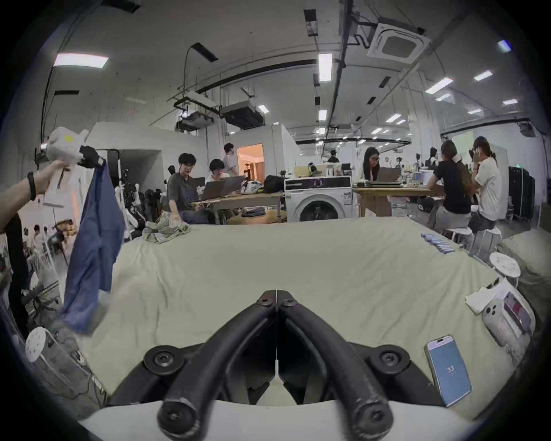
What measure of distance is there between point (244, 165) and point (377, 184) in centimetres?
595.8

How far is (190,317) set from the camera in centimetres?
31.0

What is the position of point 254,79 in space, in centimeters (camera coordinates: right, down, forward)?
(-82.8, -553.3, 477.3)

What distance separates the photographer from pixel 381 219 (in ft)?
3.030

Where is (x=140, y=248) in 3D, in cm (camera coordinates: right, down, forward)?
(-81.5, 16.8, 75.8)

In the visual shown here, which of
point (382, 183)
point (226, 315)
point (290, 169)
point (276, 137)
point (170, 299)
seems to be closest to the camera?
point (226, 315)

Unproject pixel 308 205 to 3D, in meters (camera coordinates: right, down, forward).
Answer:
(0.293, -0.133, 1.422)

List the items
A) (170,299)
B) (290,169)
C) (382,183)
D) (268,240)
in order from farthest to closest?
(290,169) → (382,183) → (268,240) → (170,299)

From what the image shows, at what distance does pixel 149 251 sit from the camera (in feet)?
2.334

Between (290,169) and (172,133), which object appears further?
(290,169)

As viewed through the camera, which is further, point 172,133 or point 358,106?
point 358,106

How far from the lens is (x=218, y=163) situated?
2150mm

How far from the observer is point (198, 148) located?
550.4 centimetres

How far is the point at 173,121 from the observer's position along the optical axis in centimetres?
455.0

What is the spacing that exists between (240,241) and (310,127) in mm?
8325

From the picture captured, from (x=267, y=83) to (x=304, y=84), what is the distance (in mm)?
1675

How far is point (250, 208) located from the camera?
232.8 centimetres

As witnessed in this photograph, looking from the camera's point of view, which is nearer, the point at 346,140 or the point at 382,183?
the point at 382,183

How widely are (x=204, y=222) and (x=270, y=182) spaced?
864mm

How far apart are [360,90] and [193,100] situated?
282.40 inches

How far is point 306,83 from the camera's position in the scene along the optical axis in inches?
211.32

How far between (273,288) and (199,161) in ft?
21.144

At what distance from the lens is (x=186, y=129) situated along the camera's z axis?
16.738 feet
